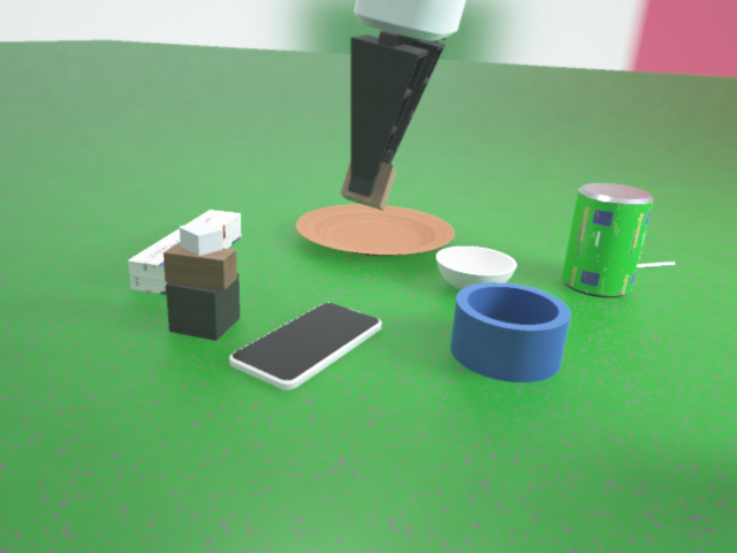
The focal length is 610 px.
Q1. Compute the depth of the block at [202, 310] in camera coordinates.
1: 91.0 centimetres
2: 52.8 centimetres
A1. 2

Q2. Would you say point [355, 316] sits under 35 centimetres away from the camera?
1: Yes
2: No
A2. 2

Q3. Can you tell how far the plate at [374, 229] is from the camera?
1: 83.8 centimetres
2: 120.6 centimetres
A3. 1

